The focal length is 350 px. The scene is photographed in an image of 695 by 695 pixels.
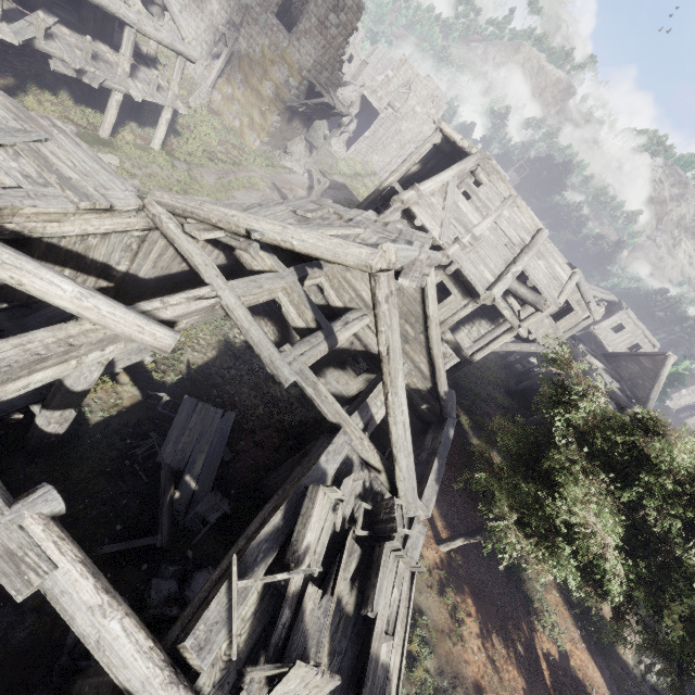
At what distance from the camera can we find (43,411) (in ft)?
21.2

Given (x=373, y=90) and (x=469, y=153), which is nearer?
(x=469, y=153)

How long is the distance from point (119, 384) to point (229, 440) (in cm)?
335

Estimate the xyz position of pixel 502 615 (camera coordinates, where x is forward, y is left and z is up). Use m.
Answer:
(10.73, -4.78, -8.26)

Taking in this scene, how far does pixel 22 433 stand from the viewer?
754cm

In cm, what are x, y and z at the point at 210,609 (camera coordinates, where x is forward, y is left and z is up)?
(408, 161, -308)

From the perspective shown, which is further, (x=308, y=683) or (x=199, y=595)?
(x=199, y=595)

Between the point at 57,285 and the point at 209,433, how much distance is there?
221 inches

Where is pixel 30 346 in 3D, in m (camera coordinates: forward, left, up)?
(4.35, 3.96, 0.01)

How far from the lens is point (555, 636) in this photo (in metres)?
11.3

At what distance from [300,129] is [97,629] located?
108 feet

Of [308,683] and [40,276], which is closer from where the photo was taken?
[308,683]

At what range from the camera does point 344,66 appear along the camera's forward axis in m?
45.3

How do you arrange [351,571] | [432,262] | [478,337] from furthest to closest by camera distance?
[478,337] → [432,262] → [351,571]

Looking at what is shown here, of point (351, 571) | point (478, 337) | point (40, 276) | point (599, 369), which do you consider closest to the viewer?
point (40, 276)

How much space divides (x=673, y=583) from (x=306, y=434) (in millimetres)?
9591

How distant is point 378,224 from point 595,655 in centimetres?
1644

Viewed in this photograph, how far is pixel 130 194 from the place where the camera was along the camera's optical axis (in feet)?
22.7

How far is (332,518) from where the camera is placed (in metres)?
5.59

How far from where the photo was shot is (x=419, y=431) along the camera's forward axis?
12164 mm

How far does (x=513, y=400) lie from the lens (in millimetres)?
25000

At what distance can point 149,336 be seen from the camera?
526 centimetres

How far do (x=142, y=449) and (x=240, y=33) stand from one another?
28.0 meters
